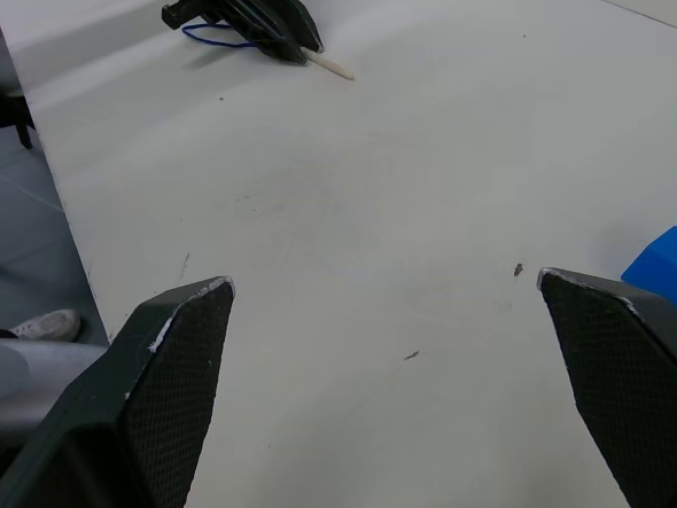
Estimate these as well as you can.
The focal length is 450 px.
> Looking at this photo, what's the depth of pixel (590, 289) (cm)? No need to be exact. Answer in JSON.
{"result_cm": 8}
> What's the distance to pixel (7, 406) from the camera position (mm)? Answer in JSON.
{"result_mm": 365}
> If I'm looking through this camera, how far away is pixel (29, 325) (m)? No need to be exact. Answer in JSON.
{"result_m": 1.01}
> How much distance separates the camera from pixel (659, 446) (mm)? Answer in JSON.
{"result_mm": 64}
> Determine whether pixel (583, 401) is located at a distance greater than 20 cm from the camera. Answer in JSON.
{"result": false}
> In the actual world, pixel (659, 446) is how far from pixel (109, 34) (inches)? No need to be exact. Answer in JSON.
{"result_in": 18}
